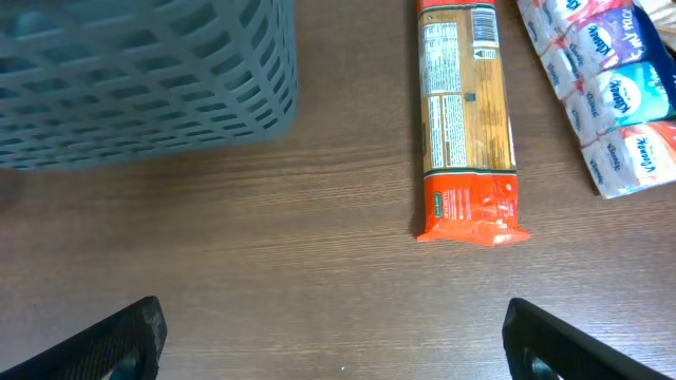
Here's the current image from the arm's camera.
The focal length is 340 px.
Question: What lateral correction lines the TCP up with the barcode at (484,20) in millimeters? Roughly is fine. Count right as positive.
Answer: 155

Question: teleop check: sideways distance from claw to the orange snack pack at (470,165) in millimeters? Roughly is fine. Use signs: + is right.
Answer: 126

Question: Work out whether, in its camera frame, the gripper shifts up or down to point straight at the barcode at (484,20).
Answer: up

